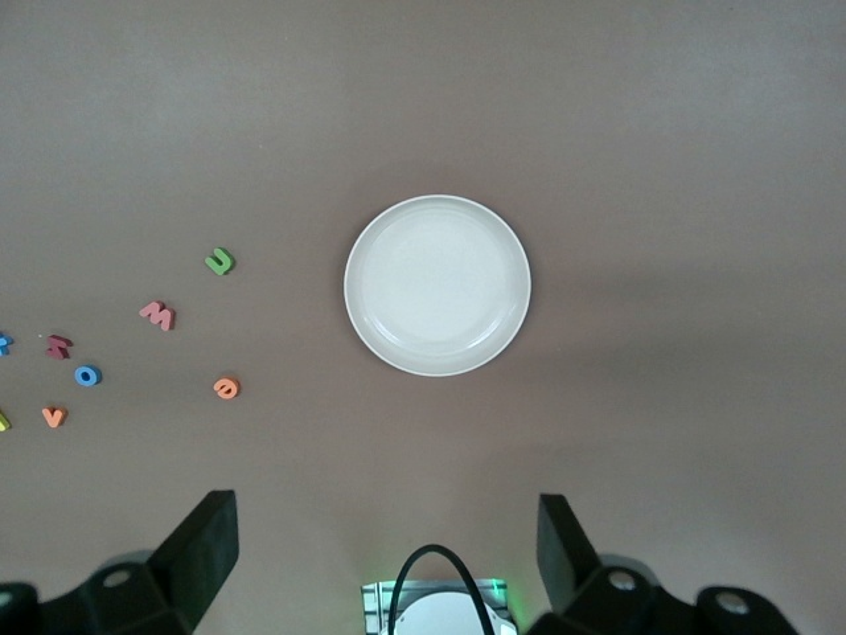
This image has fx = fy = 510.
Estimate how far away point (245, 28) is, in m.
0.49
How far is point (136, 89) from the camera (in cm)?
50.9
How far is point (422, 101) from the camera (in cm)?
51.3
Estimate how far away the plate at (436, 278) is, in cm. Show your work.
Physical span ≈ 19.7 cm
Edge pixels: (346, 293), (528, 277)
Span in the image = √((528 − 346)² + (293 − 277)²) = 183 px
Depth = focal length × physical span ÷ span in the image = 510 × 19.7 ÷ 183 = 54.9 cm
